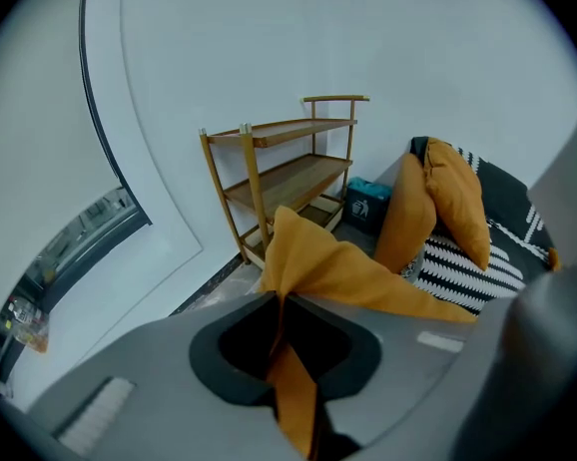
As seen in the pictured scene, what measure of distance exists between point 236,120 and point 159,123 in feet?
0.940

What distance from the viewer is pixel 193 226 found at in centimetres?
52.4

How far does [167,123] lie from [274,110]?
49.0 centimetres

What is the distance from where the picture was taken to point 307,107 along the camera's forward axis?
2.488 feet

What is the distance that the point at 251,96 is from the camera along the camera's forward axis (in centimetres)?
47.7

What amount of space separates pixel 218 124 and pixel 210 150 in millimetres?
119

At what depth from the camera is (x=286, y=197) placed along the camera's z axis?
54.4 cm

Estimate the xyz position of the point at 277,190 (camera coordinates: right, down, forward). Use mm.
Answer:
(-46, -163, 591)

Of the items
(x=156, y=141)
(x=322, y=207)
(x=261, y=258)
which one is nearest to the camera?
(x=156, y=141)

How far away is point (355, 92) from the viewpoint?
642 millimetres

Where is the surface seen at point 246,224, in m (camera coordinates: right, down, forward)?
(-0.222, -0.033, 0.768)

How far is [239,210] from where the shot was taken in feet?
2.279

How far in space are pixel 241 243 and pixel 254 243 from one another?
0.135 metres

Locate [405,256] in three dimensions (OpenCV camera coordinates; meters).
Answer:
(0.362, 0.085, 0.398)

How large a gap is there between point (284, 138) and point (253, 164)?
0.097 meters

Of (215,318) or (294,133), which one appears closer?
(215,318)

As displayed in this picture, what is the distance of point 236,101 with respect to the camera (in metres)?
0.444

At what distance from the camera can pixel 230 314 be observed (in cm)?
7.5

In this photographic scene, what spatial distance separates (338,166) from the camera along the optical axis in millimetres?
749

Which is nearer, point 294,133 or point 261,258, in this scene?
point 294,133

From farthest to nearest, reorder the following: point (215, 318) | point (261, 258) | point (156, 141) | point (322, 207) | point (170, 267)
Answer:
point (322, 207) → point (261, 258) → point (170, 267) → point (156, 141) → point (215, 318)

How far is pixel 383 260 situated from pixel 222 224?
0.660 metres
